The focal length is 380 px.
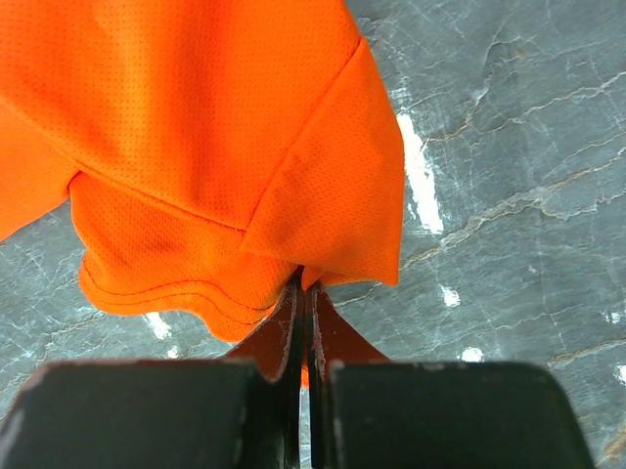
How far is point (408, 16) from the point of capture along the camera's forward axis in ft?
0.389

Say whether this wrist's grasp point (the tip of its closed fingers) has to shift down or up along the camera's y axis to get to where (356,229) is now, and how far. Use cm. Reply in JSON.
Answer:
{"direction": "up", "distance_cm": 2.3}

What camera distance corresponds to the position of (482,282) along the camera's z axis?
14.6 cm

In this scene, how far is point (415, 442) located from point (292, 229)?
10.5 centimetres

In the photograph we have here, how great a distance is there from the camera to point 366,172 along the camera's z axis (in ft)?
0.415

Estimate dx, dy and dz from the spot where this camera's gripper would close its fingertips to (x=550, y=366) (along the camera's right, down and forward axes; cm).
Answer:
(10.0, 3.3, 0.6)

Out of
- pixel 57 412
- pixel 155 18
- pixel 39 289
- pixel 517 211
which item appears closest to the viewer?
pixel 57 412

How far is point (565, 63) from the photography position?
119mm

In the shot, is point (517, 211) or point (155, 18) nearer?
point (155, 18)

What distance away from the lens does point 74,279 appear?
162mm

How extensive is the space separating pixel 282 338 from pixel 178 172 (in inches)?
2.76

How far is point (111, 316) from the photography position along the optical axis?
6.55 inches

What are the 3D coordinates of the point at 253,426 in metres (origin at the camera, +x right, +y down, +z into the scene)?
(-0.006, 0.020, 0.039)

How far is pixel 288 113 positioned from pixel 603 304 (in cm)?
13.8

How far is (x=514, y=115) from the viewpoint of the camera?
0.125m

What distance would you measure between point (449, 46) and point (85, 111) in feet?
0.387

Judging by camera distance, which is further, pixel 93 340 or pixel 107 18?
pixel 93 340

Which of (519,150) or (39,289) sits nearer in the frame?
(519,150)

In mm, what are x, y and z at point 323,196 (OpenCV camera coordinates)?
(4, -13, 129)

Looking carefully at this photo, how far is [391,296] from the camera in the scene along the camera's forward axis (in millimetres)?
151

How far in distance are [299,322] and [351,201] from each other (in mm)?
47

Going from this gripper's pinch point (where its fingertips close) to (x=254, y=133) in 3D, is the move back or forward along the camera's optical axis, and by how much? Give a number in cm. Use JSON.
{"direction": "back", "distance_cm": 2.0}

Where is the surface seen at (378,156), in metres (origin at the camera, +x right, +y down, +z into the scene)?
(0.022, -0.026, 0.126)

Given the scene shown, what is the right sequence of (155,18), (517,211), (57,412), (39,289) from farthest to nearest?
(39,289)
(517,211)
(155,18)
(57,412)

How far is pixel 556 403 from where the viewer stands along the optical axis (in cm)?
3.2

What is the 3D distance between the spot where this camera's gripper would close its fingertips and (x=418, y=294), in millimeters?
44

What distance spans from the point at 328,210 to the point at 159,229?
0.062 metres
